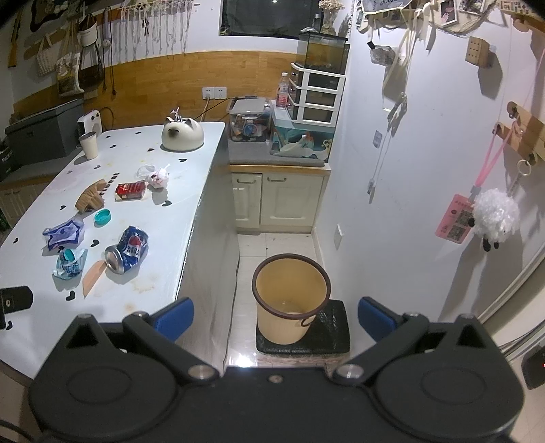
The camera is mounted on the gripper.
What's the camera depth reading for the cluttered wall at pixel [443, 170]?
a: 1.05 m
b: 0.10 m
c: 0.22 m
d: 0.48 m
d
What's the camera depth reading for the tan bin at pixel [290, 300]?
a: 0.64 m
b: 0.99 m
b
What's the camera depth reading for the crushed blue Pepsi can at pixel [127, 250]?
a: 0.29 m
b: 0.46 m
b
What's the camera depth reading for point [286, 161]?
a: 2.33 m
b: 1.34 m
b
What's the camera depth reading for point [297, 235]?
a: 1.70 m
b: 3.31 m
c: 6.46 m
a
